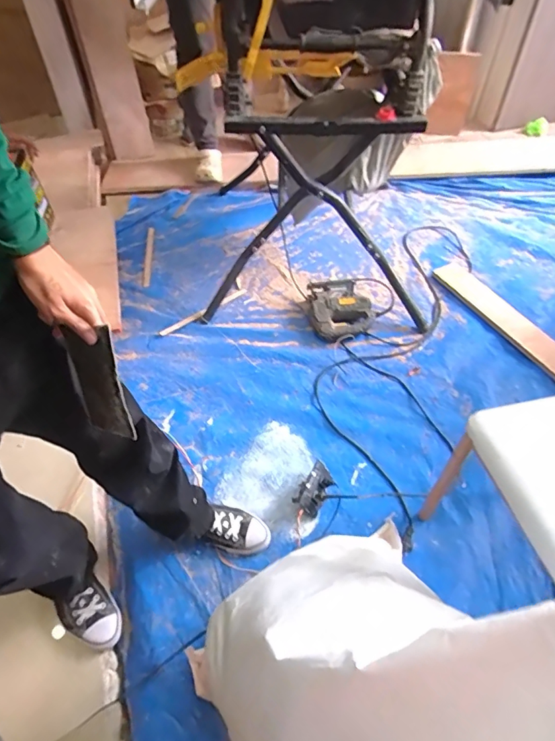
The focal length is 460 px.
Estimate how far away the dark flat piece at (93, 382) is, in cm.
59.3
